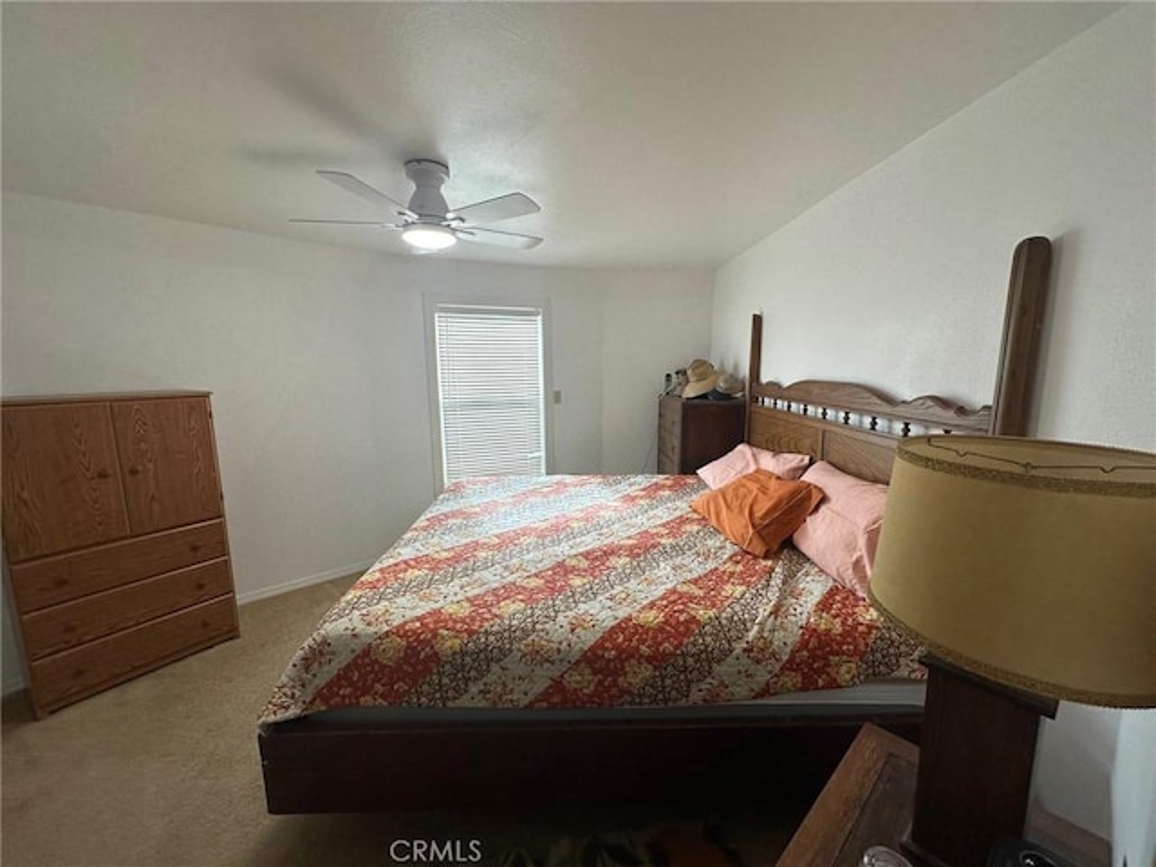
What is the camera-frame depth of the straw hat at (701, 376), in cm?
340.4
